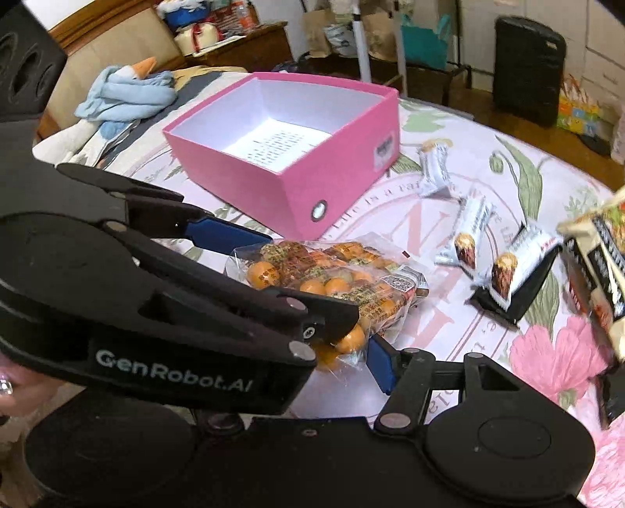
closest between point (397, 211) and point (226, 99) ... Point (397, 211).
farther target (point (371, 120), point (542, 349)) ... Point (371, 120).
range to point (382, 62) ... 48.2 inches.
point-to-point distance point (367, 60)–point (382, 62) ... 21.9 inches.
